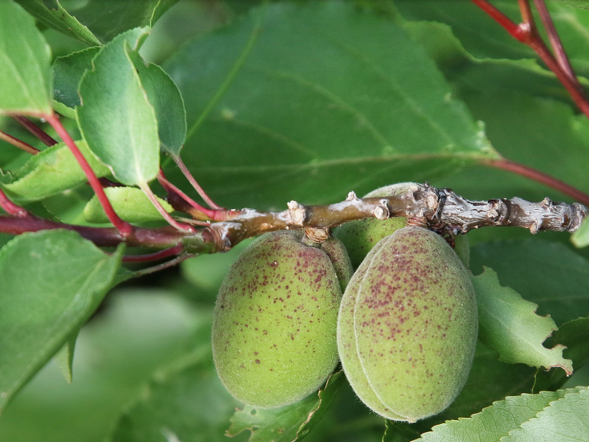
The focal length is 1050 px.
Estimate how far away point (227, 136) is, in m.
0.295
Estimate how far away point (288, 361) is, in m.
0.211
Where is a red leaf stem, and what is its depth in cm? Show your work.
Location: (91, 178)
Edges: (50, 114), (128, 236)
Span in pixels = √((128 − 50)² + (236 − 114)²) = 145 px
Actual span ≈ 2.7 cm
Depth = focal length × actual span ÷ span in pixels = 1050 × 2.7 ÷ 145 = 19.6 cm
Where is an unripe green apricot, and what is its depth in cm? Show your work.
Location: (409, 326)
Edges: (401, 420), (415, 226)
Span in pixels = √((415 − 401)² + (420 − 226)²) = 195 px
Actual span ≈ 3.8 cm
Depth = focal length × actual span ÷ span in pixels = 1050 × 3.8 ÷ 195 = 20.5 cm
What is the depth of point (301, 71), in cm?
29.9
